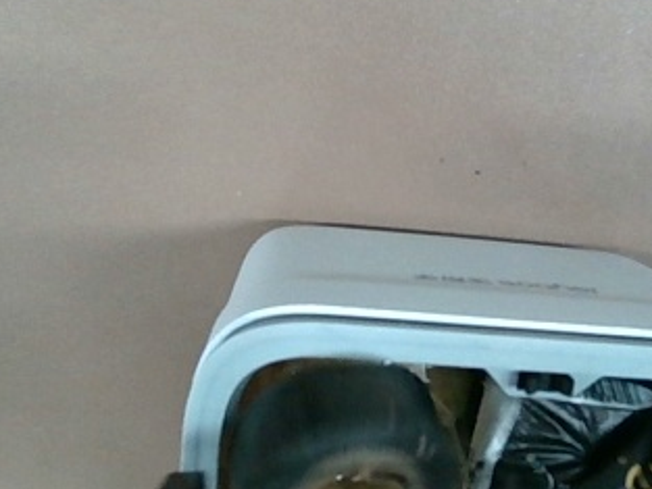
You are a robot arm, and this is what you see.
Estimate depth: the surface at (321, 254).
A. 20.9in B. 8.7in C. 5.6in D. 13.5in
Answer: B. 8.7in
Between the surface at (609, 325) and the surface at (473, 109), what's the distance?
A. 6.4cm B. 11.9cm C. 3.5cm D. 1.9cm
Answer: B. 11.9cm
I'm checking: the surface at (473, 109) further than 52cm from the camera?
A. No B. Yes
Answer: A. No
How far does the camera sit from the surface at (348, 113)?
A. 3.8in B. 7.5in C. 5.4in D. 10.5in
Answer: D. 10.5in
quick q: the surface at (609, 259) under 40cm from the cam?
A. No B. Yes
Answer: B. Yes
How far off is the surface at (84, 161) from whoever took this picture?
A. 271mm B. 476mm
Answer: A. 271mm
